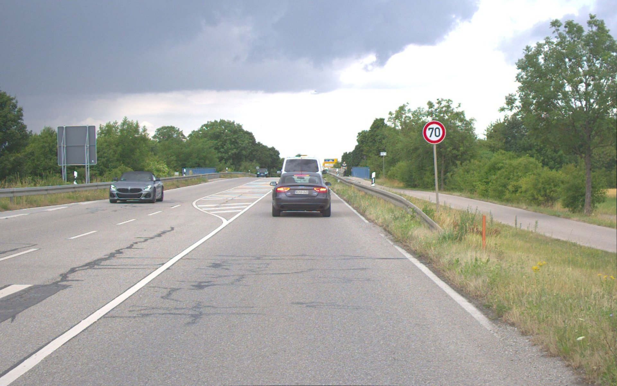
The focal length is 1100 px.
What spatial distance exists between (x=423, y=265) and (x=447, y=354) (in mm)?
7962

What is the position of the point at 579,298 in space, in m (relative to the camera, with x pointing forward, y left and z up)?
(11.25, -2.79, -1.11)

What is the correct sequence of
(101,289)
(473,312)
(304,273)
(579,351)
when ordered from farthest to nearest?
(304,273)
(101,289)
(473,312)
(579,351)

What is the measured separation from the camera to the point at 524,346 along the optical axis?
372 inches

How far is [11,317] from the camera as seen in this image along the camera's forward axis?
1099 cm

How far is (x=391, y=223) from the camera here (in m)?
28.1

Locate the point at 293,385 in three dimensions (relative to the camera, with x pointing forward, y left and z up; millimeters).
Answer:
(7806, 90, -1380)

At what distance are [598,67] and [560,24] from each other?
2.76 m

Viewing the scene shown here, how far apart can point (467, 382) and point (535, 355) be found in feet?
3.88

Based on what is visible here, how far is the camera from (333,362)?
868 centimetres

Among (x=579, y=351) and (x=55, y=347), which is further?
(x=55, y=347)

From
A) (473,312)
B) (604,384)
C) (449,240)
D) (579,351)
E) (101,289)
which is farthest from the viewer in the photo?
(449,240)

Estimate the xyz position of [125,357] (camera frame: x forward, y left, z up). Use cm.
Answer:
(882, 145, -134)

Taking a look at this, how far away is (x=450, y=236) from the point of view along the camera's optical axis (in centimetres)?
1894

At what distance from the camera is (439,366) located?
8587 mm

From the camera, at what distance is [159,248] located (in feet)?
66.4

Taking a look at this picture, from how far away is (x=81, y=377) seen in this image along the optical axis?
26.1 ft

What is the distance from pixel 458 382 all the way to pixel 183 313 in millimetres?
4199

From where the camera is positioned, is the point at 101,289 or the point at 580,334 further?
the point at 101,289

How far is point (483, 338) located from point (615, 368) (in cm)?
242

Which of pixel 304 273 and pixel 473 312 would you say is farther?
pixel 304 273

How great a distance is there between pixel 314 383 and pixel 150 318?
3726 mm

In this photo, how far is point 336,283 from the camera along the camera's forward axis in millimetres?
14642
